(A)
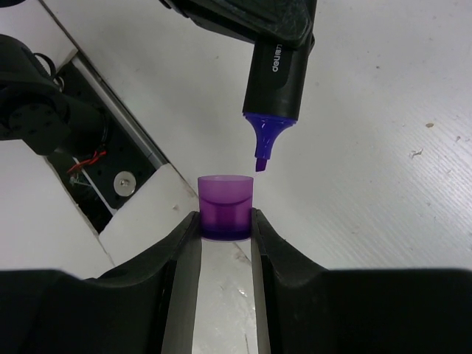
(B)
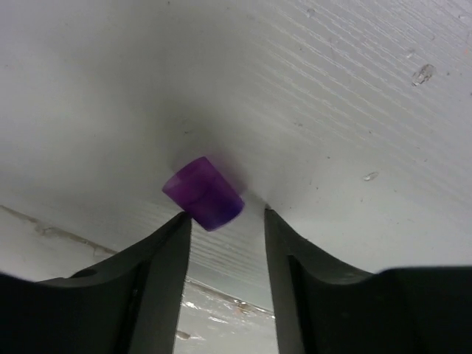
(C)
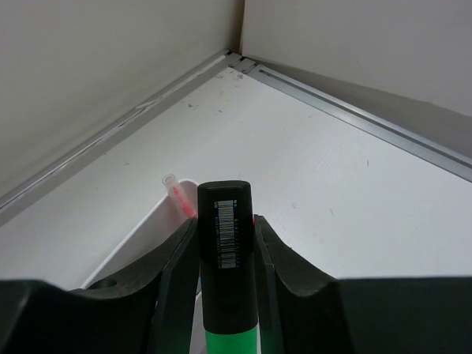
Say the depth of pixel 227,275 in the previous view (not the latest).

~0.180 metres

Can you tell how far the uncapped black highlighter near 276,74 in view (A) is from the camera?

~0.135 metres

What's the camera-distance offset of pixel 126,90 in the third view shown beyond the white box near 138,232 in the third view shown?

~0.251 metres

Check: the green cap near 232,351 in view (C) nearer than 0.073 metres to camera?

nope

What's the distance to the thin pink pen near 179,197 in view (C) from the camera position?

~0.194 metres

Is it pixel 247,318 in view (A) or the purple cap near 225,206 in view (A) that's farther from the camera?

pixel 247,318 in view (A)

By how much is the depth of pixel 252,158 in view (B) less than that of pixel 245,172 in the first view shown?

0.167 metres

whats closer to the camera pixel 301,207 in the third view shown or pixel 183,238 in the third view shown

pixel 183,238 in the third view shown

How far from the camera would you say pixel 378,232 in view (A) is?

~0.261 metres

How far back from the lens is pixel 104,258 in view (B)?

~0.178 metres

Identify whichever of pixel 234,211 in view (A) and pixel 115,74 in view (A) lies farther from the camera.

pixel 115,74 in view (A)

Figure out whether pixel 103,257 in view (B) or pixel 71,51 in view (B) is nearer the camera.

pixel 71,51 in view (B)

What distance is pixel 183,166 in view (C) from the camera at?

~0.386 metres

